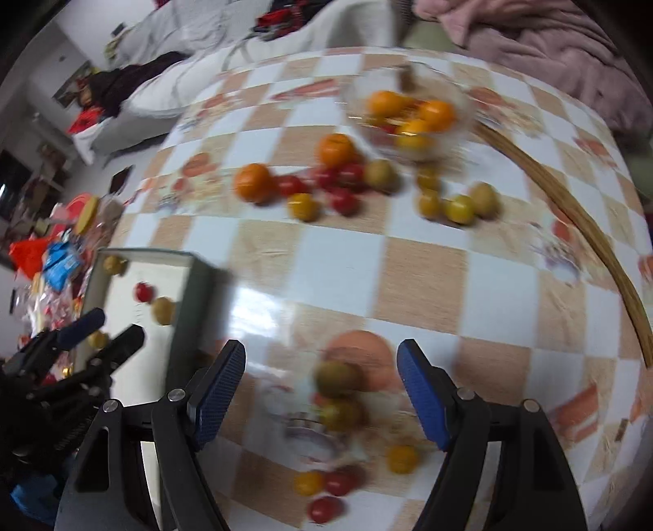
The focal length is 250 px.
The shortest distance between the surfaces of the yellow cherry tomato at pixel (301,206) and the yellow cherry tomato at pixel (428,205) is 0.079 metres.
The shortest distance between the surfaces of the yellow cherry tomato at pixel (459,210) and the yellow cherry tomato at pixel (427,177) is 0.015 metres.
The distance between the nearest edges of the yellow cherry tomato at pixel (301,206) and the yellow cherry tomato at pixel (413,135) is 0.077 metres.
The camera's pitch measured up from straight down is 24 deg.
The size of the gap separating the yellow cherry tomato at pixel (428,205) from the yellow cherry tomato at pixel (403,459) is 0.161 metres.
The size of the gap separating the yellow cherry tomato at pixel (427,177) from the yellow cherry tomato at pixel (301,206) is 0.081 metres.
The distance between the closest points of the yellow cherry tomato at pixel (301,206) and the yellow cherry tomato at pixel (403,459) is 0.181 metres.
